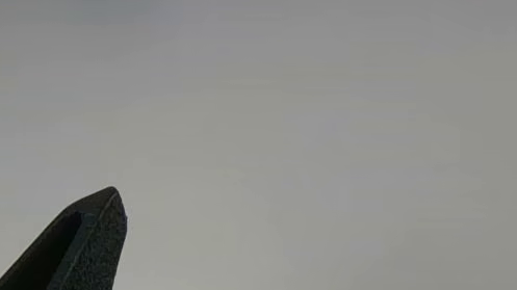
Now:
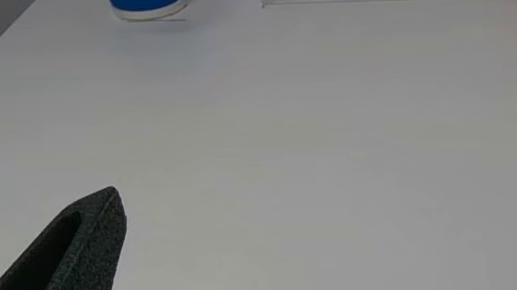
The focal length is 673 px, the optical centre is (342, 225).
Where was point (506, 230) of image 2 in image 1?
[462, 201]
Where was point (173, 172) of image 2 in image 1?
[136, 143]
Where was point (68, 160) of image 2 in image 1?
[29, 131]
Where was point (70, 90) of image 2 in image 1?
[24, 51]
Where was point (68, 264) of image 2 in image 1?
on the gripper
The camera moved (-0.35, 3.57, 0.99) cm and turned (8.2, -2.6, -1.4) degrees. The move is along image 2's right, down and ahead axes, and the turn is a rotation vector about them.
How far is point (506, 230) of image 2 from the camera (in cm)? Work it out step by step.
Match in image 1: (462, 201)
Lens distortion: small
Without the rotation = (462, 201) rotated by (-8.2, 2.6, 1.4) degrees = (494, 301)
Shift in y = 301 - 230 = 71 px
Pixels from centre = 301 - 225 = 76 px
Depth = (focal length × move down - pixels from centre × move ahead) / shift = (673 × 3.57 - 76 × 0.99) / 71 = (2402.61 - 75.24) / 71 = 2327.37 / 71 = 32.8 cm
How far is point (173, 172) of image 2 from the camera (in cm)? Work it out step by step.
Match in image 1: (136, 143)
Lens distortion: small
Without the rotation = (136, 143) rotated by (-8.2, 2.6, 1.4) degrees = (171, 236)
Shift in y = 236 - 172 = 64 px
Pixels from centre = 236 - 225 = 11 px
Depth = (focal length × move down - pixels from centre × move ahead) / shift = (673 × 3.57 - 11 × 0.99) / 64 = (2402.61 - 10.89) / 64 = 2391.72 / 64 = 37.4 cm
